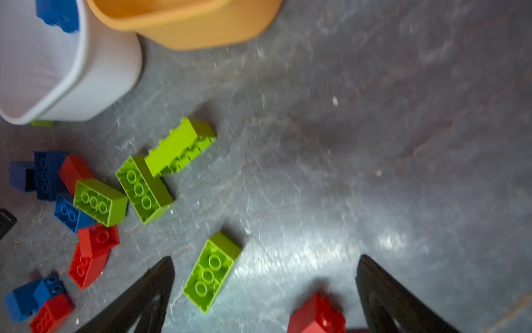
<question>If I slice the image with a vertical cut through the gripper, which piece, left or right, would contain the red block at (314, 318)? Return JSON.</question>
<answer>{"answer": "right"}</answer>
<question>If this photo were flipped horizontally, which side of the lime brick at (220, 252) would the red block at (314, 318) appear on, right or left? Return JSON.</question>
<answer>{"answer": "left"}</answer>
